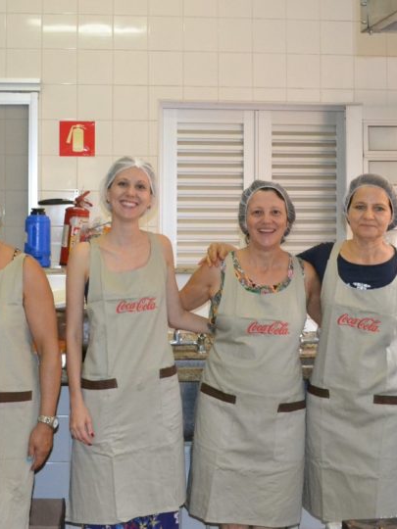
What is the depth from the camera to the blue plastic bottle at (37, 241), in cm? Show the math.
Opposite edges: (40, 207), (40, 265)
Real span across the view: about 34.7 cm
Apparent span = 265 - 207 = 58 px
Focal length: about 710 px
Depth = focal length * real span / apparent span = 710 * 34.7 / 58 = 424.8 cm
